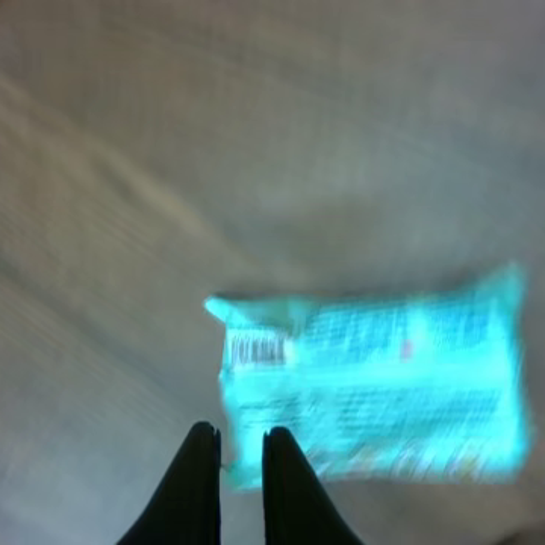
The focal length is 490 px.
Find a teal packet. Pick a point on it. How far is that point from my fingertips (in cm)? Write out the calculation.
Where the fingertips would meet: pixel (256, 450), depth ≈ 9.5 cm
Teal packet: pixel (385, 376), depth ≈ 20.5 cm
Ahead = object depth - fingertip depth = 20.5 - 9.5 = 11.0 cm
Right of the fingertips ≈ 5.4 cm
Down from the fingertips ≈ 1.0 cm
Total distance = √(ahead² + right² + down²) = √(11.0² + 5.4² + 1.0²) = 12.3 cm
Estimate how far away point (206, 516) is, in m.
0.066
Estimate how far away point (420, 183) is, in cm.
21.1
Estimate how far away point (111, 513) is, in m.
0.233
